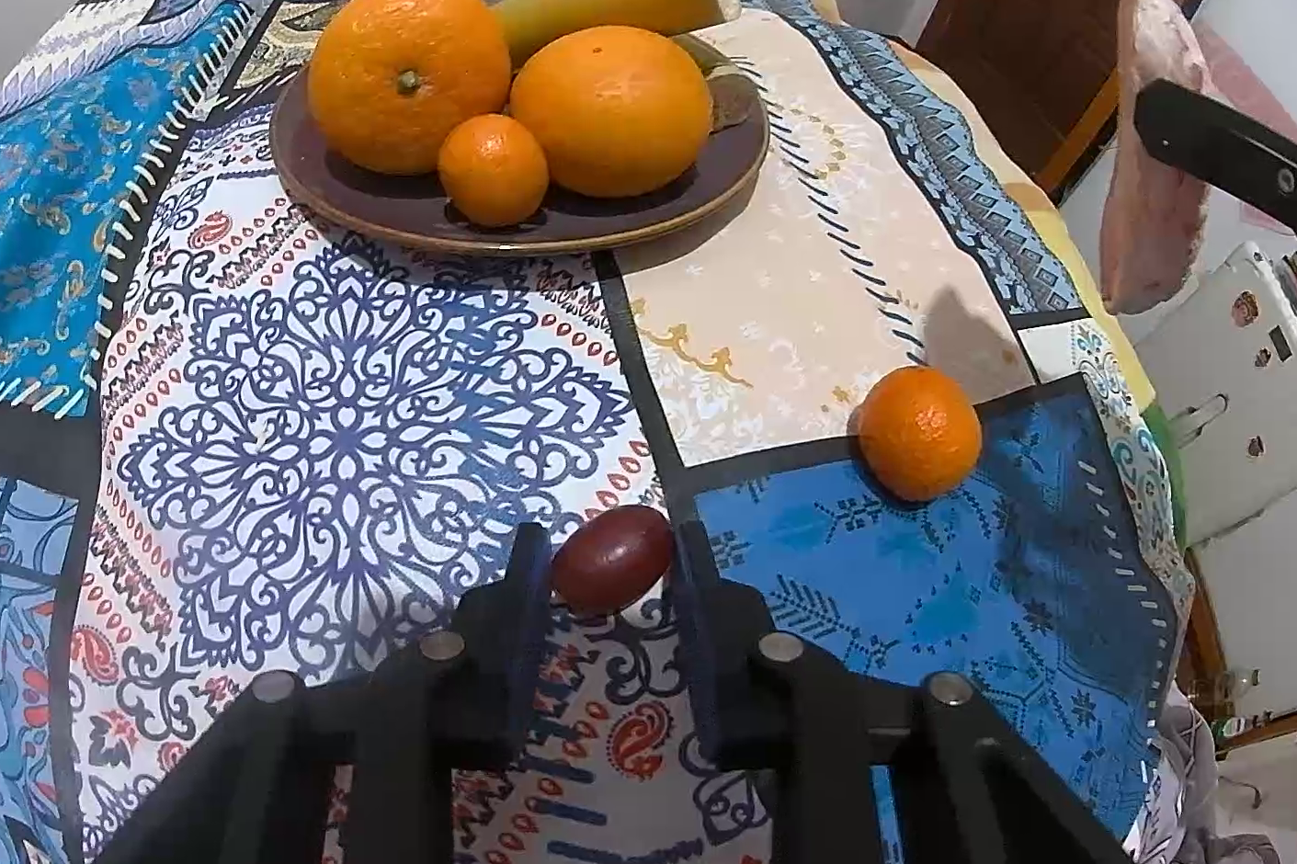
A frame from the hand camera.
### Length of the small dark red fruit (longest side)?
Around 1.1 inches, longest side.

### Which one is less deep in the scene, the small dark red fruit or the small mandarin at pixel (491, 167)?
The small dark red fruit.

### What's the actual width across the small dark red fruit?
roughly 0.8 inches

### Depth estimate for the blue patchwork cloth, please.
Around 5.2 inches.

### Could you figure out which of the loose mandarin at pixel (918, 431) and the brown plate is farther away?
Probably the brown plate.

